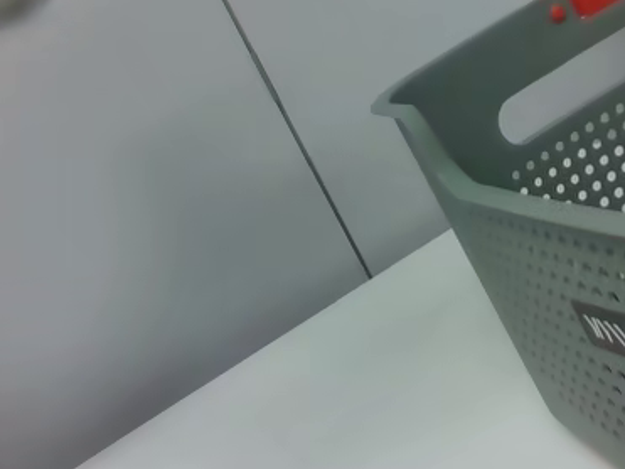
1. delta depth point x=235, y=319 vs point x=199, y=464?
20.0 centimetres
2. depth check: point x=270, y=100 vs point x=447, y=203, which is farther
point x=270, y=100
3. Point x=381, y=366 is how far from the camera?
69.8 centimetres
4. nearer the camera? point x=578, y=44 or point x=379, y=68
point x=578, y=44
5. Give an estimate of the distance between point x=235, y=319 and point x=447, y=203.
46.8 centimetres
6. What's the as-the-crow-flies distance from point x=578, y=44 to point x=379, y=68?
36.8 centimetres
7. What is the distance between point x=270, y=100 and point x=381, y=366, measured point to point?
28.6 centimetres
